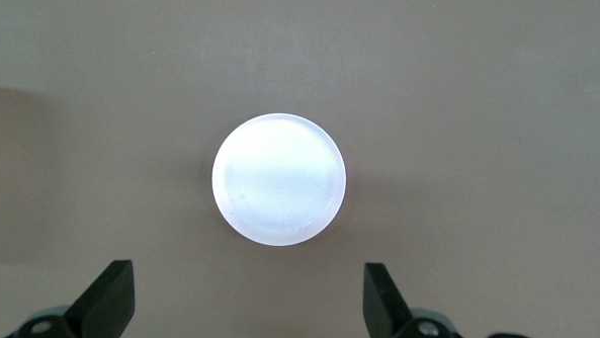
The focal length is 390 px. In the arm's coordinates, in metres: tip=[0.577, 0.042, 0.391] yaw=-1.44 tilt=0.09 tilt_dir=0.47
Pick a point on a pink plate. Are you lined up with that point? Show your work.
Pink plate: at (279, 178)
Going straight down, the gripper lands at: (277, 164)
Gap right in the picture ≈ 0.004 m
Gap up in the picture ≈ -0.021 m
Picture right, in the arm's axes = (cos(yaw), sin(yaw)) = (cos(-1.44), sin(-1.44)) = (0.130, -0.991)
Picture up, in the arm's axes = (-sin(yaw), cos(yaw)) = (0.991, 0.130)
Move = gap right × picture right + gap up × picture up = 0.004 × (0.130, -0.991) + (-0.021) × (0.991, 0.130) = (-0.020, -0.007) m
Goal = tip + move = (0.577, 0.042) + (-0.020, -0.007) = (0.557, 0.035) m
Length of the move = √((-0.020)² + (-0.007)²) = 0.021 m
Lined up (within 0.02 m)? 0.021 ≥ 0.02, so no
